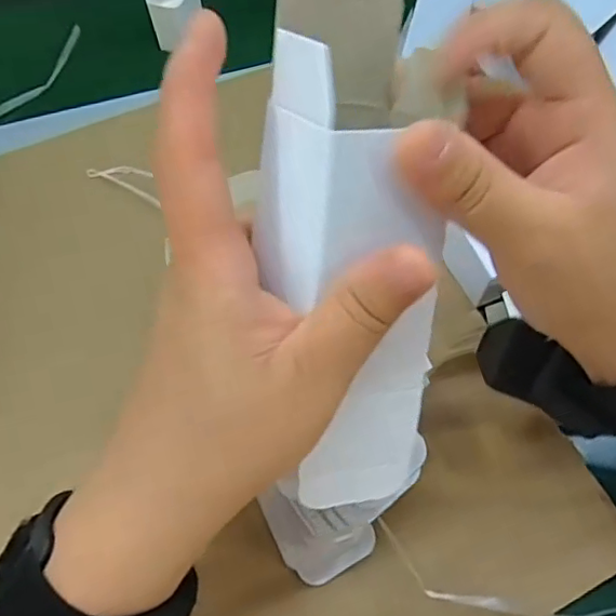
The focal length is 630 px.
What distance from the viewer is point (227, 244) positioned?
17.3 centimetres

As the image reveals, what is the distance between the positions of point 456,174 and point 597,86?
0.051m

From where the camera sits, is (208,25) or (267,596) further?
(267,596)

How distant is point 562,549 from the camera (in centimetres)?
30.4

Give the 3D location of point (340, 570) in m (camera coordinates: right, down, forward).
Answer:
(0.016, 0.124, 0.310)

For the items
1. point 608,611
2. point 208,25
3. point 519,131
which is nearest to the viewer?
point 208,25

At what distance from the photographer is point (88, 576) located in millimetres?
187

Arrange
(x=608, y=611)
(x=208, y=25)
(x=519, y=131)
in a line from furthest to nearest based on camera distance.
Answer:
(x=608, y=611)
(x=519, y=131)
(x=208, y=25)

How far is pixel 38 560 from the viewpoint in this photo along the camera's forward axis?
19.5 cm

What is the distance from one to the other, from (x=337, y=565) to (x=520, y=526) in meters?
0.091

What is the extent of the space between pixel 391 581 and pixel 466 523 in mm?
46

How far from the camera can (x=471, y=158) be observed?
163 mm

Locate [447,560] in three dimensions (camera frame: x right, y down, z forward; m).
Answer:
(0.068, 0.122, 0.312)

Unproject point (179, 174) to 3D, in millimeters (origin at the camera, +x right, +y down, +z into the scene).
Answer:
(-33, -35, 165)

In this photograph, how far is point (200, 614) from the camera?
29.8cm

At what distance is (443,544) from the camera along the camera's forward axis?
0.315m

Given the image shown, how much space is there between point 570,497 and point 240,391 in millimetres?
215

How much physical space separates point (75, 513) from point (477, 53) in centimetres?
17.9

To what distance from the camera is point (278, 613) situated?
30.4 centimetres

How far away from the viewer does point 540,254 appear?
0.171m

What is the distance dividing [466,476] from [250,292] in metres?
0.199

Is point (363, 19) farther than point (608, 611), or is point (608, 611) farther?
point (608, 611)

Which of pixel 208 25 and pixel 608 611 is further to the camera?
pixel 608 611
